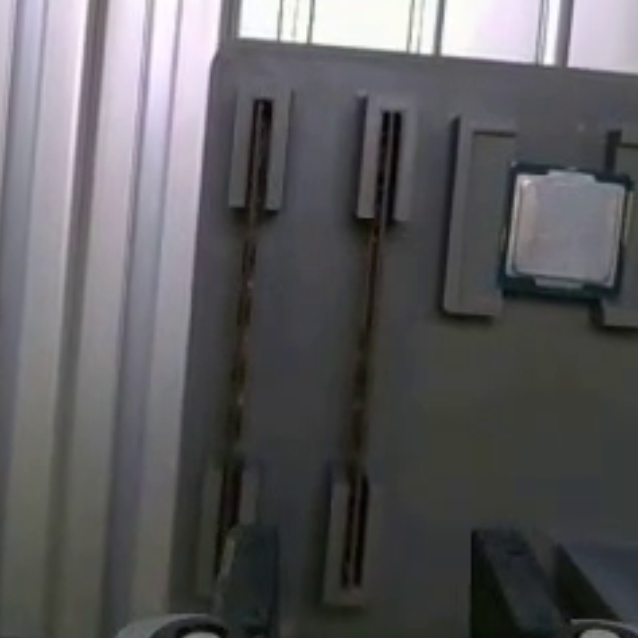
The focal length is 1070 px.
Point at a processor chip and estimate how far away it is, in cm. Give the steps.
Pixel: (563, 211)
Opposite edges: (557, 294), (570, 171)
Apparent span = √((570 − 557)² + (294 − 171)²) = 124 px
Physical span ≈ 3.6 cm
Depth = focal length × physical span / apparent span = 1070 × 3.6 / 124 = 31.1 cm
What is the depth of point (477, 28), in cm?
32.1
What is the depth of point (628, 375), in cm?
32.0
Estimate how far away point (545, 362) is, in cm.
31.9
